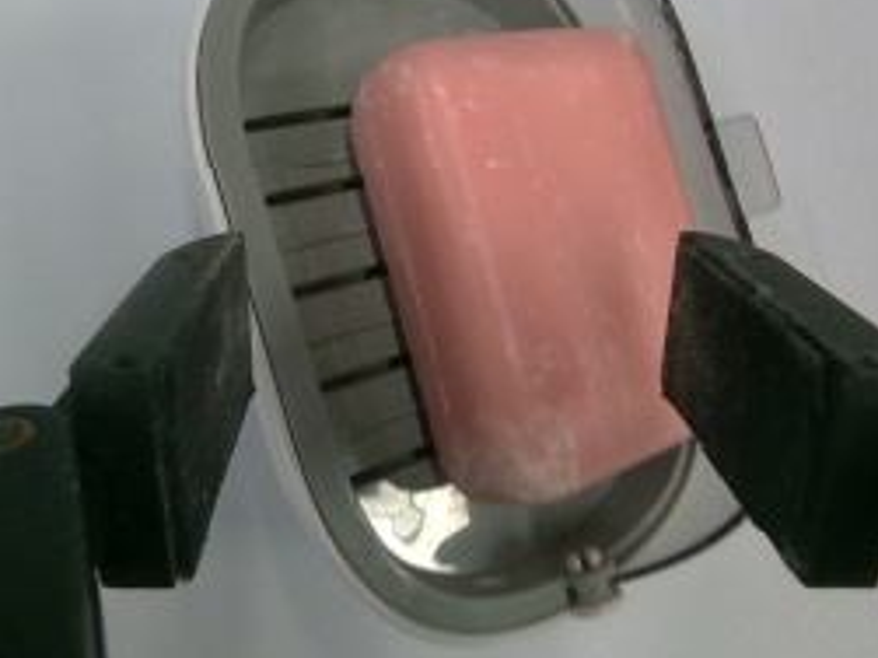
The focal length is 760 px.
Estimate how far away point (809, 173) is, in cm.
18.1
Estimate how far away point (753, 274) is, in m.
0.086
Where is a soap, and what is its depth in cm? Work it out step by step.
Pixel: (529, 204)
Endpoints: (393, 296), (690, 216)
Apparent span = sqrt((690 - 393)^2 + (296 - 216)^2) = 308 px
Real span ≈ 5.7 cm
Distance from the camera = focal length * real span / apparent span = 760 * 5.7 / 308 = 14.1 cm
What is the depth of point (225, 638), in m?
0.171
